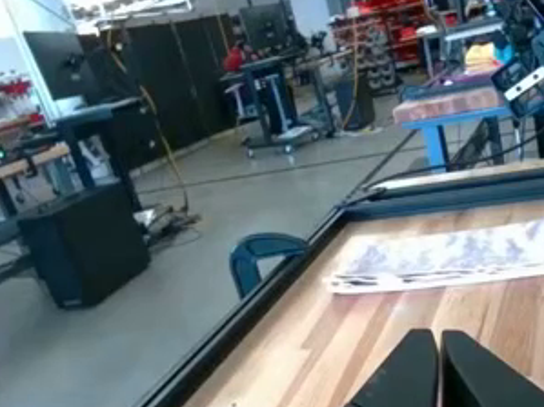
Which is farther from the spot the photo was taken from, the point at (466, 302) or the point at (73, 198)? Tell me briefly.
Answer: The point at (73, 198) is further away.
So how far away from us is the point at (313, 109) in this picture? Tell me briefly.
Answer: That's 6.13m.
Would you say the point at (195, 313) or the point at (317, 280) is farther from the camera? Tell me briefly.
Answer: The point at (195, 313), by depth.
